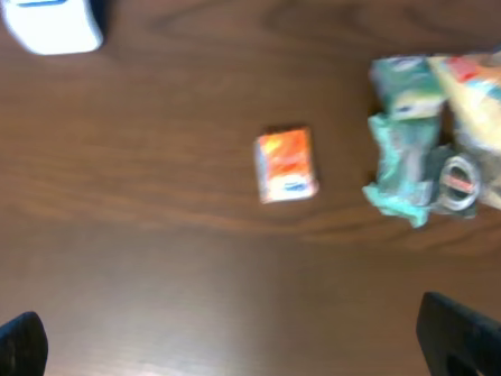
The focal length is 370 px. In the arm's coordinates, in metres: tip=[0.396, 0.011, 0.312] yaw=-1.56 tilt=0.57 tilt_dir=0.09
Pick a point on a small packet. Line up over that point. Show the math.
Small packet: at (283, 147)
Spot straight below the gripper: (237, 271)
Error right in the image ≈ 0.050 m
Error up in the image ≈ 0.133 m
Image right, in the arm's axes = (cos(yaw), sin(yaw)) = (cos(-1.56), sin(-1.56)) = (0.011, -1.000)
Image up, in the arm's axes = (-sin(yaw), cos(yaw)) = (1.000, 0.011)
Move = error right · image right + error up · image up = 0.050 · (0.011, -1.000) + 0.133 · (1.000, 0.011) = (0.134, -0.049) m
New position = tip + move = (0.396, 0.011) + (0.134, -0.049) = (0.530, -0.038) m
Distance to move = √(0.134² + (-0.049)²) = 0.143 m
Lined up to begin with (within 0.02 m)? 0.143 ≥ 0.02, so no
